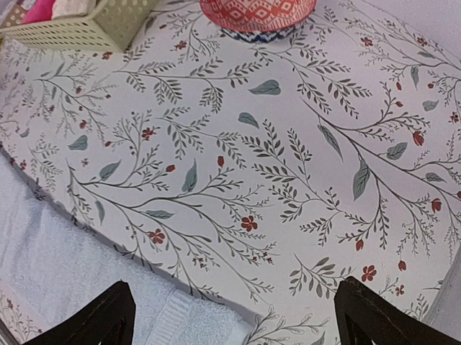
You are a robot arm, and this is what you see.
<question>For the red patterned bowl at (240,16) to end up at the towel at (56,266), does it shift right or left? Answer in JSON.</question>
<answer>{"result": "left"}</answer>
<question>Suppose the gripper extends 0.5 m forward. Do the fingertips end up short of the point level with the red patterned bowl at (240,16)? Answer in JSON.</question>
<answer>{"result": false}</answer>
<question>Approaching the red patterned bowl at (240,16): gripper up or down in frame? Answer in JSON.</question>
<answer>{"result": "up"}</answer>
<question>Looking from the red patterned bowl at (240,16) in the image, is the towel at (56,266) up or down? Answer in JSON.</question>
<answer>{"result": "down"}</answer>
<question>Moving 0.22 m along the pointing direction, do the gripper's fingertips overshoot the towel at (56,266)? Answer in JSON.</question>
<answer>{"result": true}</answer>
